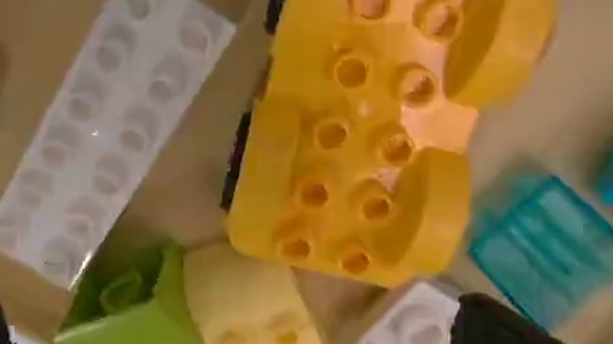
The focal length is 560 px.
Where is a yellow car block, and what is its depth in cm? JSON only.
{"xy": [354, 84], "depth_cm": 12.6}
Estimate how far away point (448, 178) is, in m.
0.12
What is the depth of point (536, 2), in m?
0.11
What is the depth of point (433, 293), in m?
0.17
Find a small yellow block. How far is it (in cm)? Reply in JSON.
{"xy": [260, 327], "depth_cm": 16.2}
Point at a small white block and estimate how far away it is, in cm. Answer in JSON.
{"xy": [420, 343], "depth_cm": 17.2}
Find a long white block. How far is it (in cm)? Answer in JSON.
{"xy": [110, 121], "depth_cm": 15.5}
